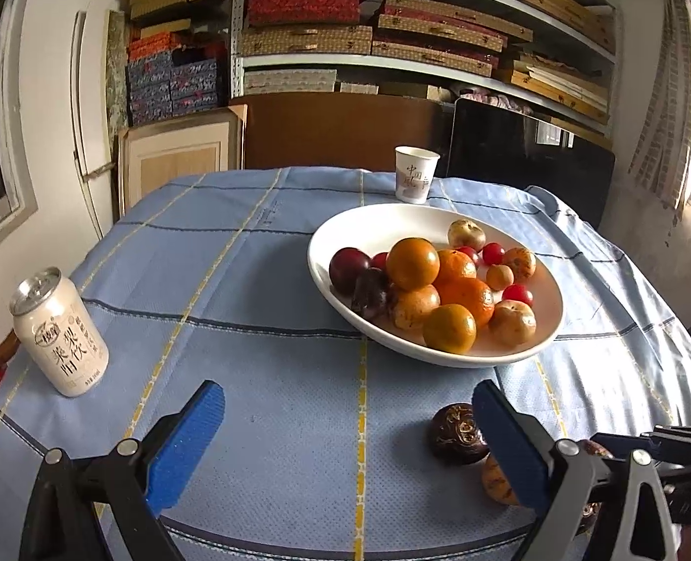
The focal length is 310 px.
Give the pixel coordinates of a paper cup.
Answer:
(416,181)

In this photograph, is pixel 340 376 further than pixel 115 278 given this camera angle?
No

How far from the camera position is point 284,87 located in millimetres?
1100

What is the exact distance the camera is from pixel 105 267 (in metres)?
0.28

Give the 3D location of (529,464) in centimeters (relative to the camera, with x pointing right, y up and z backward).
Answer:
(5.0, -4.9, -5.9)

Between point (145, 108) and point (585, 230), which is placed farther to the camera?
point (145, 108)

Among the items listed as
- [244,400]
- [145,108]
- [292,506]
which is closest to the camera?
[292,506]

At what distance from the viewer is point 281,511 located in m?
0.13

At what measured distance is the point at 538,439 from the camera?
0.07 m

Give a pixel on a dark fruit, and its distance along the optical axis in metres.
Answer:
(456, 433), 0.152 metres

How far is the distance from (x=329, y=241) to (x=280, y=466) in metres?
0.21

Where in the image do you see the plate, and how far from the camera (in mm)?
(347, 230), 332 mm

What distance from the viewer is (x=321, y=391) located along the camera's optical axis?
0.20 meters

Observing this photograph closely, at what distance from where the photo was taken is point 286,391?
197 mm

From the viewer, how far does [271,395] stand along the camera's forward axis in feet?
0.63

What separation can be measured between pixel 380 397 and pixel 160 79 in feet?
5.31

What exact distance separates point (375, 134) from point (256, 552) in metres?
1.32

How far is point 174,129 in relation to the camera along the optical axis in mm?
1064

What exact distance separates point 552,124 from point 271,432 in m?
1.53

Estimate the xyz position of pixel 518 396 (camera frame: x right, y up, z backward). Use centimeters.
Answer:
(13.4, -8.7, -19.5)
